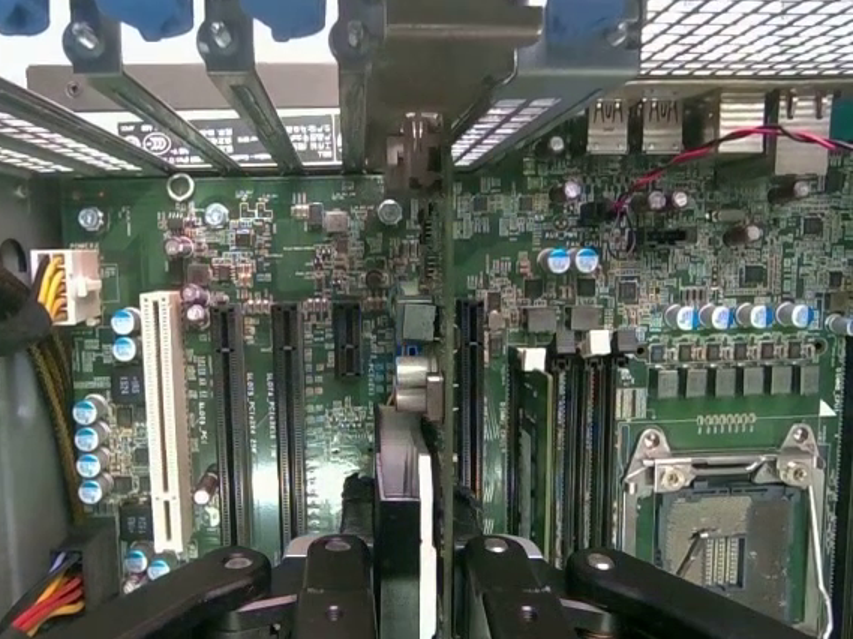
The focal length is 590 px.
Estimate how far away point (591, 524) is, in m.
0.211
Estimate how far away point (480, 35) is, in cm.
8.8
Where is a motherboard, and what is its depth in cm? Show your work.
Pixel: (648, 351)
Opposite edges: (74, 348), (841, 397)
Size in pixels = sqrt((841 - 74)**2 + (397 - 348)**2) = 769 px
Real size ~ 27.3 cm
Distance from the camera = focal length * real size / size in pixels = 590 * 27.3 / 769 = 20.9 cm
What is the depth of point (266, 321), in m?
0.201
